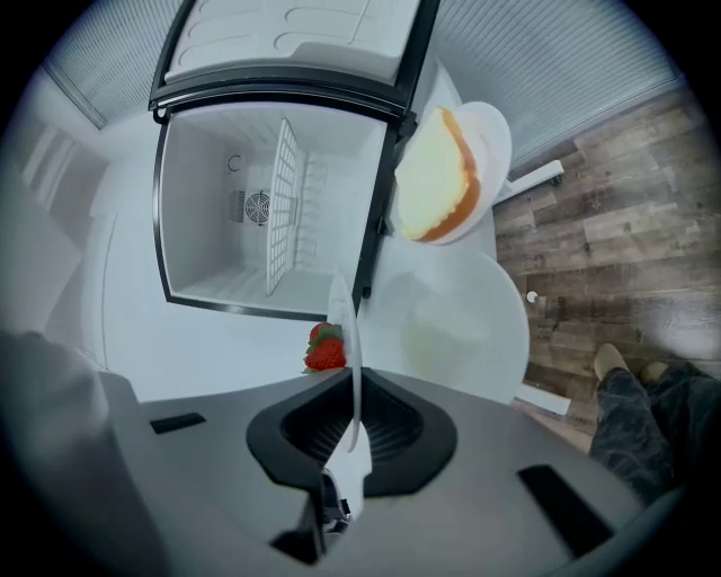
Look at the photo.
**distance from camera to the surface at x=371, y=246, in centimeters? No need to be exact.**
roughly 31 cm

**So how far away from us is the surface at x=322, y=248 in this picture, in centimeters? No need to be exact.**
roughly 50 cm

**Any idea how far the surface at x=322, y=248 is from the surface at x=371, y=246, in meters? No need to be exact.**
roughly 0.23 m

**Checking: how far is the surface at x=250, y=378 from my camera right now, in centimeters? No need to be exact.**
roughly 60 cm

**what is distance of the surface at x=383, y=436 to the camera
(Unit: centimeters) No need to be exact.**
roughly 7 cm

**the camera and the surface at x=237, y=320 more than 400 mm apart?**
yes

